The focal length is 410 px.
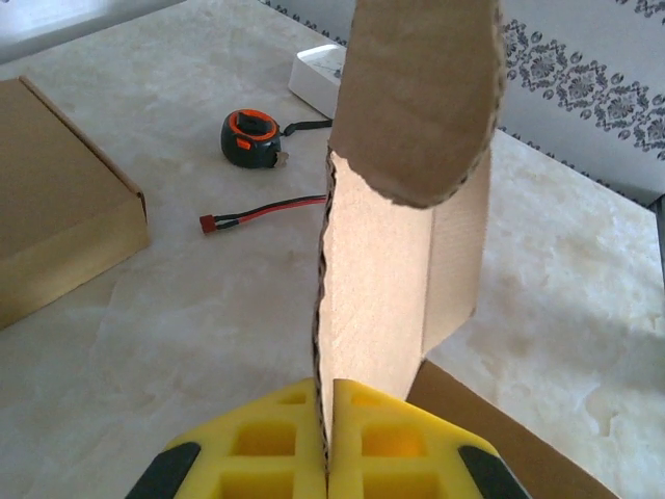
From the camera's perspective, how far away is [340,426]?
2.73 inches

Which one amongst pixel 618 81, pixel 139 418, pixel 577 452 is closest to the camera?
pixel 139 418

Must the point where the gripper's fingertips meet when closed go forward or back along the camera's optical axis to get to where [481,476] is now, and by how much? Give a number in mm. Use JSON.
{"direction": "back", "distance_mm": 38}

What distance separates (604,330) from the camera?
1.287 feet

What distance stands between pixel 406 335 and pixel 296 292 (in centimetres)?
13.0

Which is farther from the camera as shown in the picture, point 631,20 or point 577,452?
point 631,20

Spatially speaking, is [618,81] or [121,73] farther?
[618,81]

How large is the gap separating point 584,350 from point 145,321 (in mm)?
373

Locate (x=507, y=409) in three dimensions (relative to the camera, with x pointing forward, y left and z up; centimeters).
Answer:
(31.3, -14.0, -12.0)

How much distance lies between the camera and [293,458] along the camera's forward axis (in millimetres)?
60

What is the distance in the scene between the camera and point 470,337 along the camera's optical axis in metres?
0.345

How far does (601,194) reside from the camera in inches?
21.38

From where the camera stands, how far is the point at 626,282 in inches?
17.53

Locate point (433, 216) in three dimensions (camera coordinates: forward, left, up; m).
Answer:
(0.221, -0.059, 0.020)

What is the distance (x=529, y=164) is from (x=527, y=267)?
0.193 metres

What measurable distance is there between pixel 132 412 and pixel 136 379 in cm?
2.0

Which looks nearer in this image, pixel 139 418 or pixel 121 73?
pixel 139 418

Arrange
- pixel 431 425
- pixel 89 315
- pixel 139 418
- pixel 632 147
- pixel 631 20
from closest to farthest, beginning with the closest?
pixel 431 425 → pixel 139 418 → pixel 89 315 → pixel 631 20 → pixel 632 147

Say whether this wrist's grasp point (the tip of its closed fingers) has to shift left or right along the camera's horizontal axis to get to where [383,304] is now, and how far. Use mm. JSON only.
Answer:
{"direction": "right", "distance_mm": 23}

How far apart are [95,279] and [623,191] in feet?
2.335

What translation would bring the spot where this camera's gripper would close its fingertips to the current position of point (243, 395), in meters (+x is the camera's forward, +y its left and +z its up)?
(0.174, 0.055, -0.059)

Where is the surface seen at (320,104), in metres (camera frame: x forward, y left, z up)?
(0.476, 0.006, 0.173)

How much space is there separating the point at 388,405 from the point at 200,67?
1.622ft

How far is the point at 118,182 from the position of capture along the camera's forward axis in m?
0.280

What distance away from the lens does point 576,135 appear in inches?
23.75

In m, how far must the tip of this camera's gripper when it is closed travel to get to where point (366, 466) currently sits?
0.036

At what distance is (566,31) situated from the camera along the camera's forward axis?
533 mm
